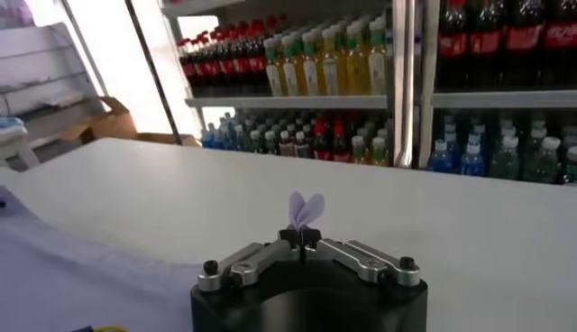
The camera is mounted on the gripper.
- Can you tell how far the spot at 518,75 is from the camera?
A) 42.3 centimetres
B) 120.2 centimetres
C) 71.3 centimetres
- C)
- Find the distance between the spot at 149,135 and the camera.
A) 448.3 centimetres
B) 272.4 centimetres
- B)
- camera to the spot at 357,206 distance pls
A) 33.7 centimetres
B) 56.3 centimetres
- A)
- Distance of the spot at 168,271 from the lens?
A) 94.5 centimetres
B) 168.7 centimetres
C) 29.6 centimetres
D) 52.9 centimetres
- C)
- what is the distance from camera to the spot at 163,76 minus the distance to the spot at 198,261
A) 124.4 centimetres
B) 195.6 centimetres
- B)
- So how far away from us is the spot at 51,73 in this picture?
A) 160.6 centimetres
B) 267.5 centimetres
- B)
